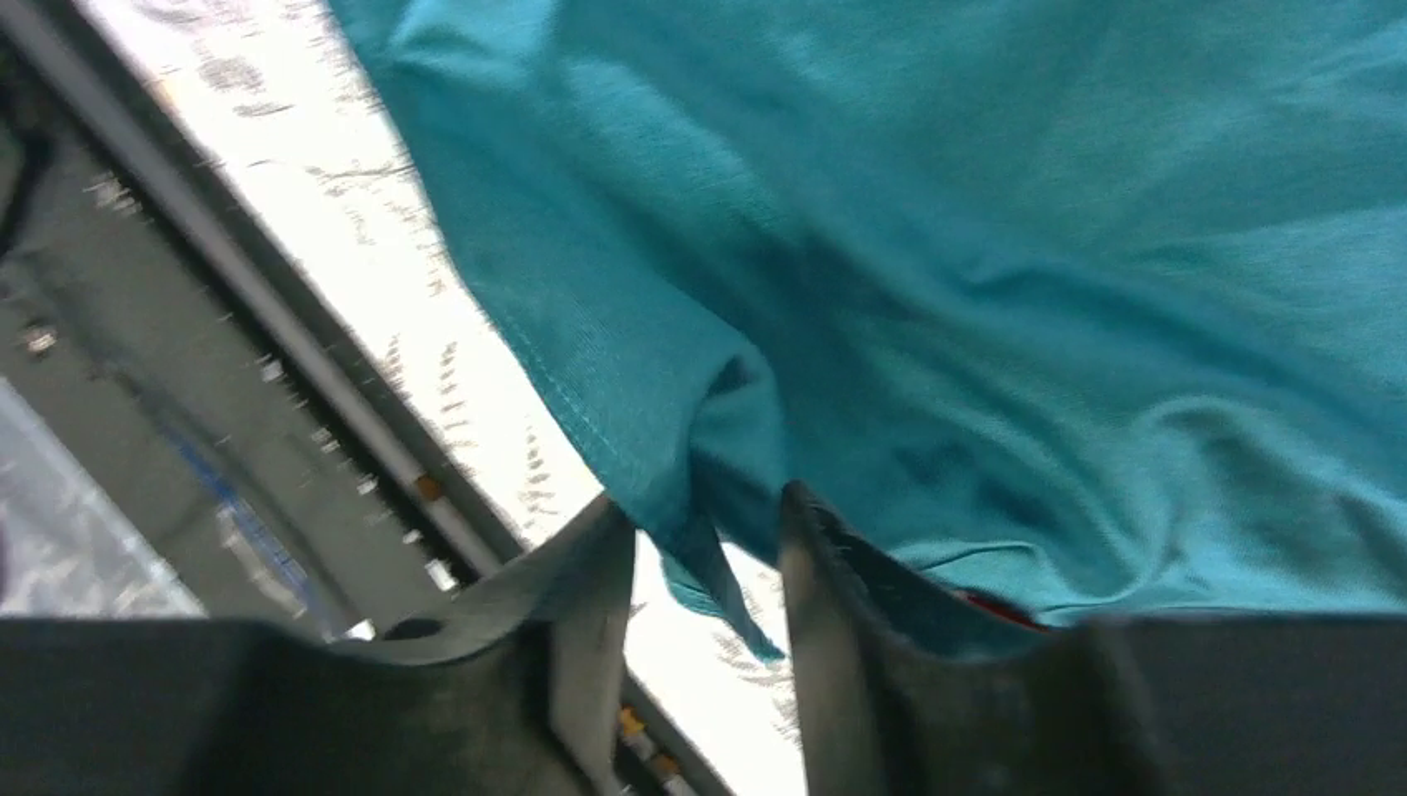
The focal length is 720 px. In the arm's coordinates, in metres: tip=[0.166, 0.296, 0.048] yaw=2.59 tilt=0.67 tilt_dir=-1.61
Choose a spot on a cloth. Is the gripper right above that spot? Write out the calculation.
Cloth: pixel (944, 257)
Spot straight below the gripper: (706, 494)
Offset right in the picture ≈ 0.041 m
Offset up in the picture ≈ 0.046 m
Picture right, in the arm's axes = (cos(yaw), sin(yaw)) = (cos(2.59), sin(2.59)) = (-0.852, 0.524)
Picture up, in the arm's axes = (-sin(yaw), cos(yaw)) = (-0.524, -0.852)
Move = offset right × picture right + offset up × picture up = 0.041 × (-0.852, 0.524) + 0.046 × (-0.524, -0.852) = (-0.059, -0.018) m
Target = tip + move = (0.166, 0.296) + (-0.059, -0.018) = (0.107, 0.278) m
Distance to move = √((-0.059)² + (-0.018)²) = 0.062 m
Lined up (within 0.02 m)? 0.062 ≥ 0.02, so no
